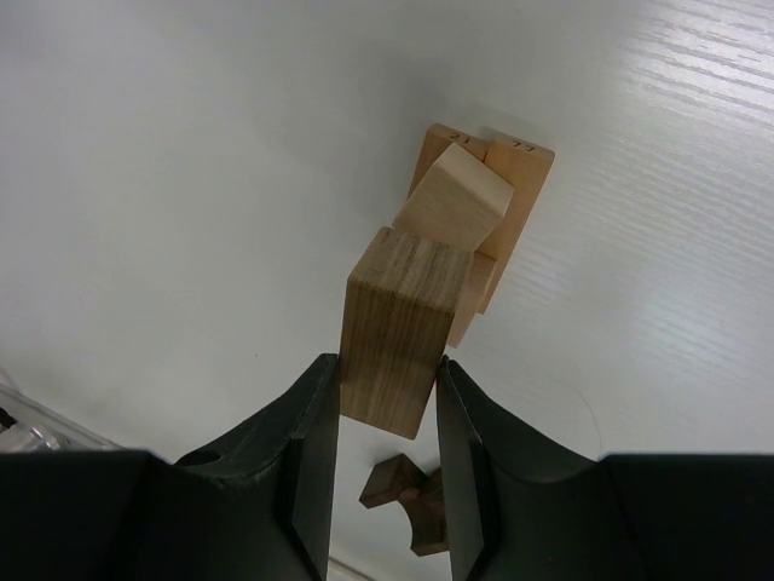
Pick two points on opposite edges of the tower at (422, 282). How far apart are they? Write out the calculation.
True size ≈ 11.8 cm
Edges: (350, 416), (502, 134)
Apparent size = √((502 - 350)² + (416 - 134)²) = 320 px
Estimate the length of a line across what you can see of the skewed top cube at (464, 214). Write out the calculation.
True size ≈ 2.9 cm
Edges: (420, 181), (489, 232)
Apparent size = √((489 - 420)² + (232 - 181)²) = 86 px
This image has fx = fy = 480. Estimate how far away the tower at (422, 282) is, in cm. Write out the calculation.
Depth = focal length × true size / apparent size = 480 × 11.8 / 320 = 17.7 cm
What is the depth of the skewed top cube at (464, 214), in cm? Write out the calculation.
Depth = focal length × true size / apparent size = 480 × 2.9 / 86 = 16.2 cm
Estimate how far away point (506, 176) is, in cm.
18.2
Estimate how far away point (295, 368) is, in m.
0.301
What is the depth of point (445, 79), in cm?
18.4
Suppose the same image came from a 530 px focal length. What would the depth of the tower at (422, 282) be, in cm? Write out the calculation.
Depth = focal length × true size / apparent size = 530 × 11.8 / 320 = 19.5 cm
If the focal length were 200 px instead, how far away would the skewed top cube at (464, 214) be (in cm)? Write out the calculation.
Depth = focal length × true size / apparent size = 200 × 2.9 / 86 = 6.7 cm
